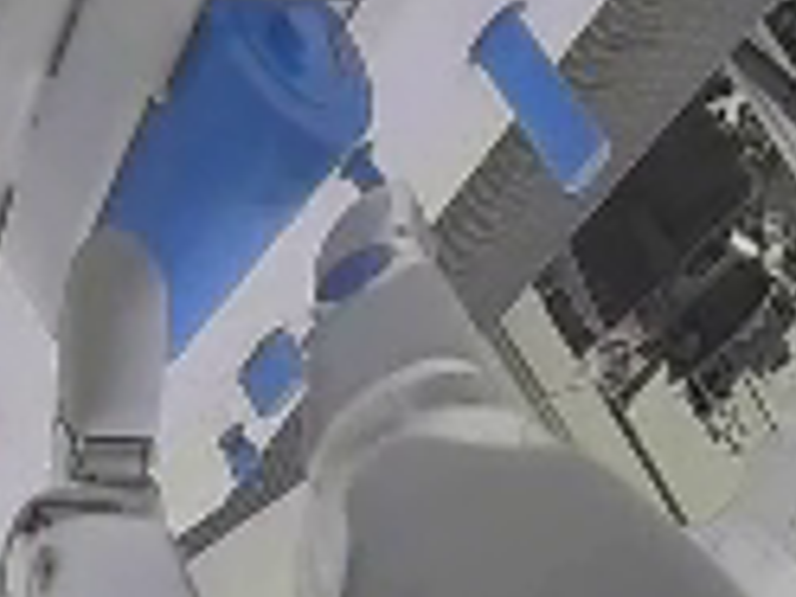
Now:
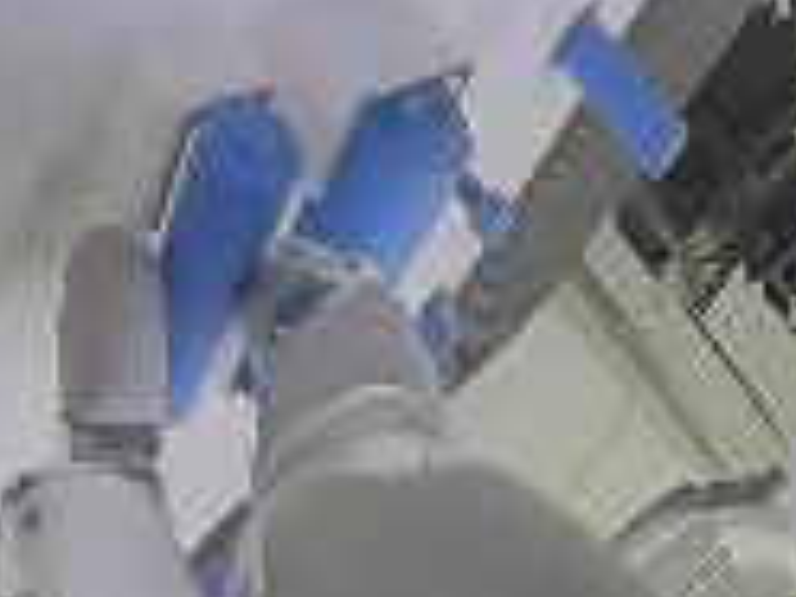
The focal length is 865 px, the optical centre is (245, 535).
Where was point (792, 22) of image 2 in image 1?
[735, 133]
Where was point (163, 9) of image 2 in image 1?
out of view
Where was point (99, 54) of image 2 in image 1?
out of view
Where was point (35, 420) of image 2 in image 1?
out of view
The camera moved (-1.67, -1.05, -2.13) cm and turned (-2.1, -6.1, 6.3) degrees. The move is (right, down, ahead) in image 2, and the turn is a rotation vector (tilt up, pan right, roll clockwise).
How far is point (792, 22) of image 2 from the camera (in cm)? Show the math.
Match in image 1: (735, 133)
Lens distortion: too large to triangulate
Depth by eye ~ 142.5 cm
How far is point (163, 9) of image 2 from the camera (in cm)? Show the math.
Match in image 1: out of view, so can't triangulate
Depth by eye ~ 11.0 cm
